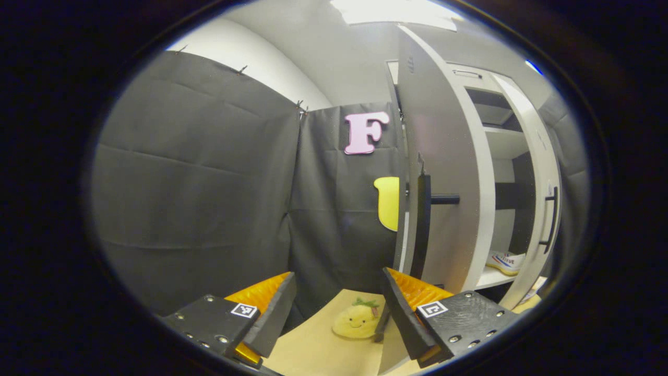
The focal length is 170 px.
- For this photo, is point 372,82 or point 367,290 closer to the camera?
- Point 367,290.
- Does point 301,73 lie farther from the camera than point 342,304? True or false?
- True.
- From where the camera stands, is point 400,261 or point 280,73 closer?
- Point 400,261.
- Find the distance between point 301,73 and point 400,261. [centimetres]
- 298.0 centimeters.
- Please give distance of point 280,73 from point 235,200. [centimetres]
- 206.6 centimeters.
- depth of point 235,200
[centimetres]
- 76.0 centimeters.
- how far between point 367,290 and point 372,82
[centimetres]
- 318.0 centimeters.
